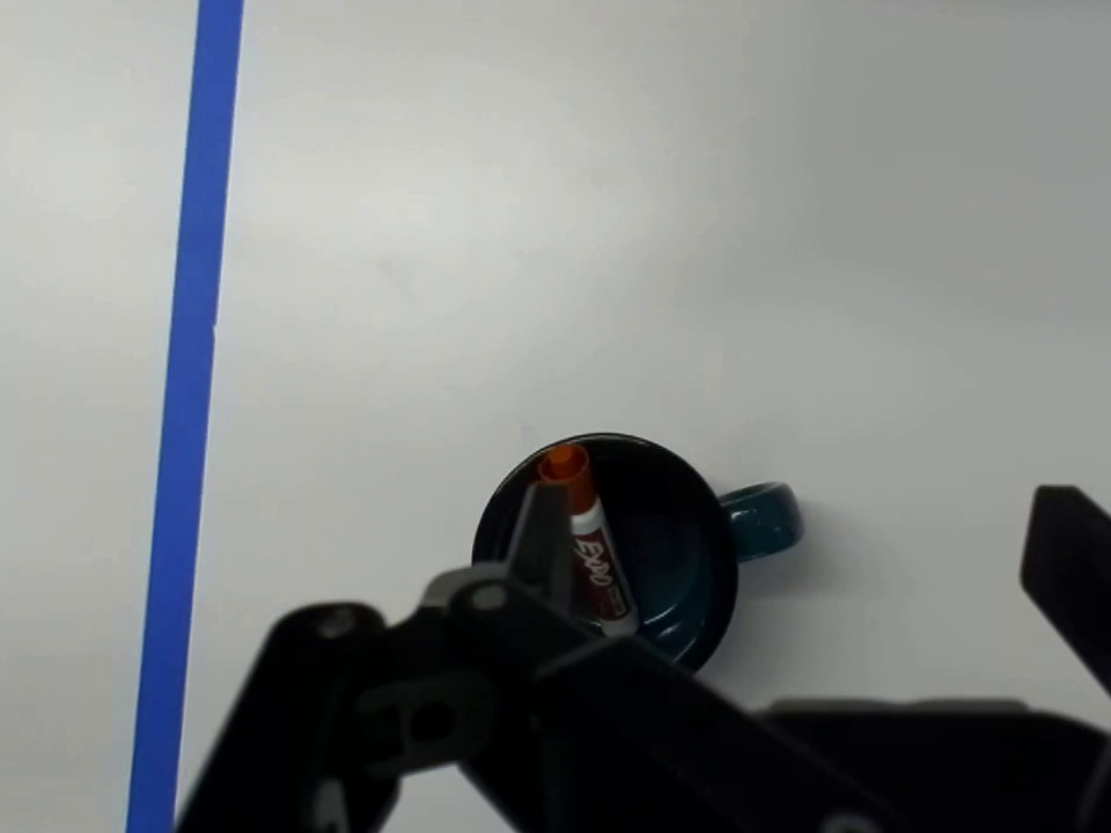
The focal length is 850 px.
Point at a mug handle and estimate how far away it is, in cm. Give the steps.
Pixel: (762, 507)
Edges: (753, 484), (773, 553)
Size in pixels = sqrt((773 - 753)^2 + (553 - 484)^2) = 72 px
True size: about 2.9 cm
Depth = focal length * true size / size in pixels = 850 * 2.9 / 72 = 34.2 cm
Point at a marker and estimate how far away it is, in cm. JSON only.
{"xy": [566, 461], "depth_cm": 30.5}
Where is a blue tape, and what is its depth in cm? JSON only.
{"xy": [216, 42], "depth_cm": 43.5}
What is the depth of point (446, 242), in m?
0.42
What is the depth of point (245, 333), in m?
0.43
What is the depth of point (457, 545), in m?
0.42
